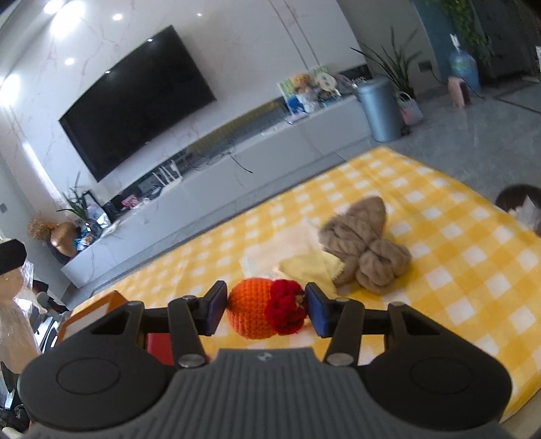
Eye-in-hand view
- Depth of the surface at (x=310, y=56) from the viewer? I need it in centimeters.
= 151.7
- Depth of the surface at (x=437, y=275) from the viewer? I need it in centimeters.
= 25.4
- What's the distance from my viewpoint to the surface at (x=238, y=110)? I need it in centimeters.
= 169.3
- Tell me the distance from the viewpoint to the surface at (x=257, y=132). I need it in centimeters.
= 176.2
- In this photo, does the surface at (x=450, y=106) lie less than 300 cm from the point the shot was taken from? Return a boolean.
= true
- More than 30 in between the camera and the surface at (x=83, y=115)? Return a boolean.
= true
